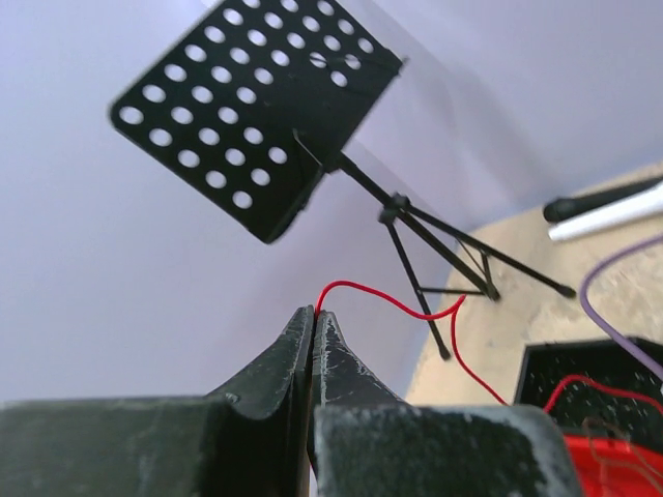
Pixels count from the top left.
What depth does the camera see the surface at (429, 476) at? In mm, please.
30 millimetres.
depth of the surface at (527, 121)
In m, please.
That's 0.76 metres.
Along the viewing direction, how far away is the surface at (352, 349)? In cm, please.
The camera is 84 centimetres from the surface at (352, 349).
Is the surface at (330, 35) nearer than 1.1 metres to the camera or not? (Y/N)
Y
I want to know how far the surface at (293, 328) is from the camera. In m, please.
The depth is 0.12 metres.
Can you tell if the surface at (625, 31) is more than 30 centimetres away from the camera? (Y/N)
Y
